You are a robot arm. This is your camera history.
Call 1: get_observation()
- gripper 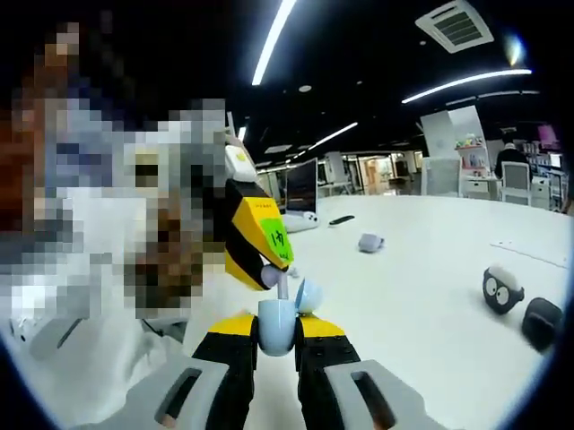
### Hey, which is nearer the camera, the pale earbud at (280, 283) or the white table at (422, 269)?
pale earbud

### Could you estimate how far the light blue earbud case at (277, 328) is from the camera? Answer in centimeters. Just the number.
9.3

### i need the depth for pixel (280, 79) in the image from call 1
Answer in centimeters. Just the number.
234.2

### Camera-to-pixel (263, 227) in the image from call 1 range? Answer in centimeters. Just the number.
11.0

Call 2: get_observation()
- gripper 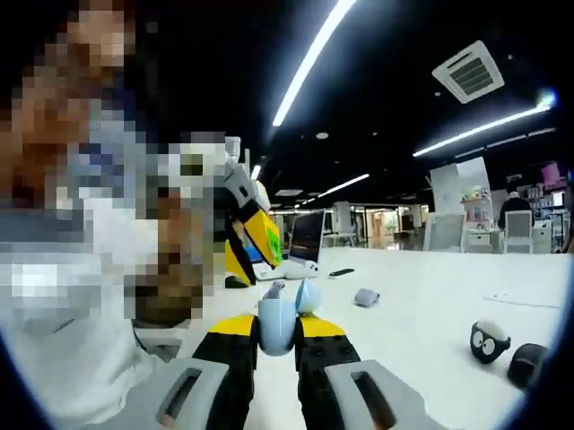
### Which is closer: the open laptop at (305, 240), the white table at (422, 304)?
white table

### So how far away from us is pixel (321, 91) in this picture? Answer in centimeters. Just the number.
199.7

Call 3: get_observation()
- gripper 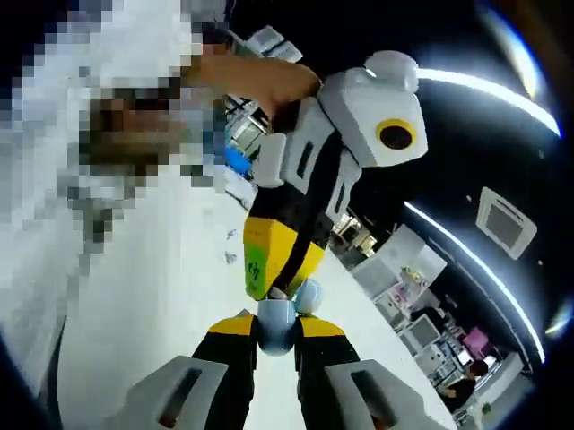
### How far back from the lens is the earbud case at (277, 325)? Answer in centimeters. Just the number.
9.3

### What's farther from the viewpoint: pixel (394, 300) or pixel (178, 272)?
pixel (394, 300)

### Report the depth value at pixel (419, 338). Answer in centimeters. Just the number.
159.7

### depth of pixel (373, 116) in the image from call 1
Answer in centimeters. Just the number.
365.4

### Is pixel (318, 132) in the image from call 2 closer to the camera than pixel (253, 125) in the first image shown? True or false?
true

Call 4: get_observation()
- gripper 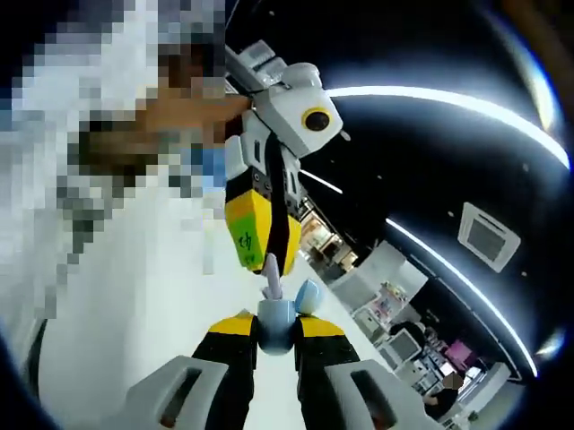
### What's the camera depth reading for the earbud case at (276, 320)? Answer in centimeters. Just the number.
9.4

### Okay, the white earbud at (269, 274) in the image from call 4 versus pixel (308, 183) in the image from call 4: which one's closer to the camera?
white earbud at (269, 274) in the image from call 4

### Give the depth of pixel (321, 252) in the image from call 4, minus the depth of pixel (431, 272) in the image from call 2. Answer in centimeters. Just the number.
512.3

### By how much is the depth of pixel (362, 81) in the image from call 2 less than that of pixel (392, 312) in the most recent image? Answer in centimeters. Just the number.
133.1

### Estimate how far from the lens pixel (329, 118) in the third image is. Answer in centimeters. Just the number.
11.1

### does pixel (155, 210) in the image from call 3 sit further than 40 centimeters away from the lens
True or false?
false

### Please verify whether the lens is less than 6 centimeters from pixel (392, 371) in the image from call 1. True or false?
false

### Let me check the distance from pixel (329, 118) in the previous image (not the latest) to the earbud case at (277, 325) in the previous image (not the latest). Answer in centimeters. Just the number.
13.4

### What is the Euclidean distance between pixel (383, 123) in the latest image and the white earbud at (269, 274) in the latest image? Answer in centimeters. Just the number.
277.9

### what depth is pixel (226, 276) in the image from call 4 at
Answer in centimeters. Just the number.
35.8

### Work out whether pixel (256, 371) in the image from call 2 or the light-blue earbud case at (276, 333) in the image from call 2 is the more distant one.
pixel (256, 371) in the image from call 2

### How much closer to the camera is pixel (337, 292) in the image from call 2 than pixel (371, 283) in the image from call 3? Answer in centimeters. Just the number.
95.1

